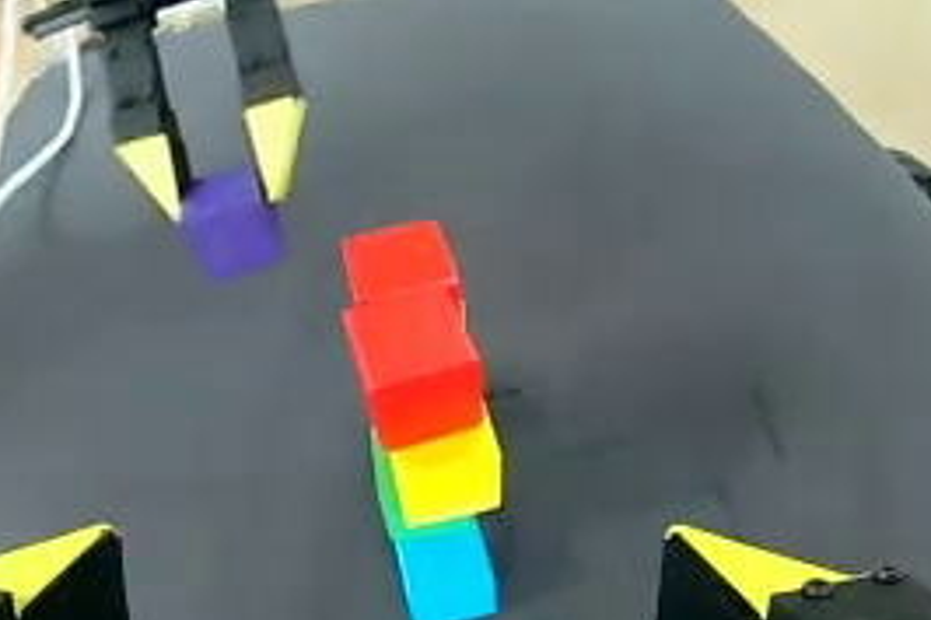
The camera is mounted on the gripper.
For an observer opposite the camera and looking at it, does the purple cube at (229, 218) appear to the left of the yellow cube at (446, 478)?
a. yes b. no
b
A horizontal scan of the image sees the purple cube at (229, 218) before the red cube at (414, 355). At which edge, right or left, does the scan finish?
a. left b. right
b
Which of the yellow cube at (446, 478) or the red cube at (414, 355) would a wiper moving upward from the image's bottom border reach sooner?
a. the red cube b. the yellow cube
b
If the screen darkens row by row starting at the bottom, which of the purple cube at (229, 218) or the red cube at (414, 355) goes dark first?
a. the purple cube b. the red cube
b
